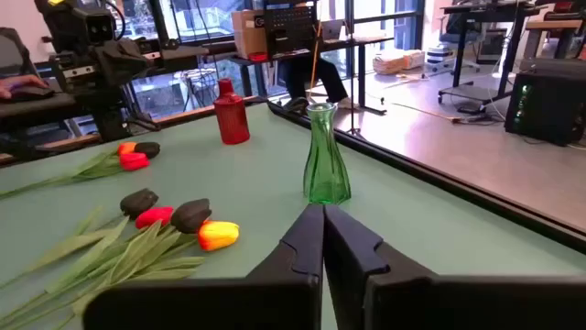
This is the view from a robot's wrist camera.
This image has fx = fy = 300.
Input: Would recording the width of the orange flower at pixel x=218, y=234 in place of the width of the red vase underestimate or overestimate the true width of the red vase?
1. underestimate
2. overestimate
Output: 1
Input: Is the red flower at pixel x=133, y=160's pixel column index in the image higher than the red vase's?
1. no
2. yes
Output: 1
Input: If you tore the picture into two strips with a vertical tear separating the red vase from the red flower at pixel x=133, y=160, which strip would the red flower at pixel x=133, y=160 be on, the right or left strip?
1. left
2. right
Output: 1
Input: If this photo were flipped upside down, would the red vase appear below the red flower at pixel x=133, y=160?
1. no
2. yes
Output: 2
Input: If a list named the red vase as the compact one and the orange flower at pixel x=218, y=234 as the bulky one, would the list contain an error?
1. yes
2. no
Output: 1
